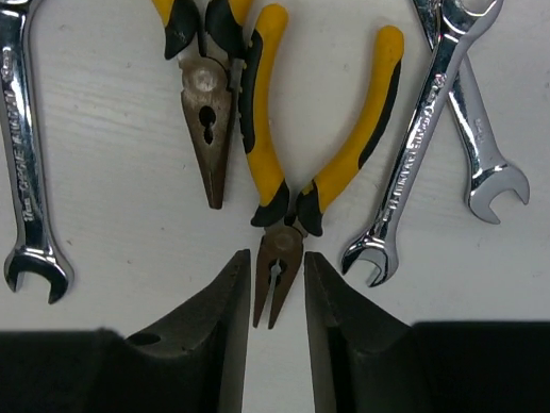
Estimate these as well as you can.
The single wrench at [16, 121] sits 189 mm from the camera.
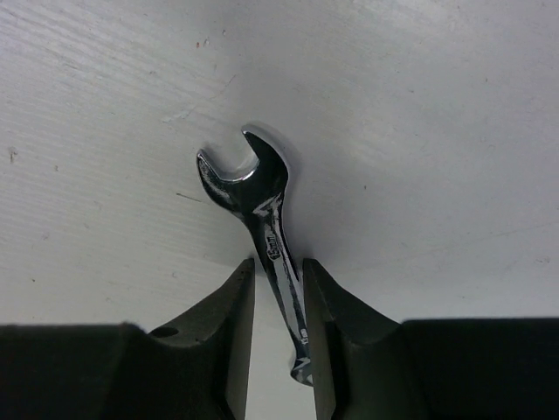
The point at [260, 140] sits 109 mm from the camera.
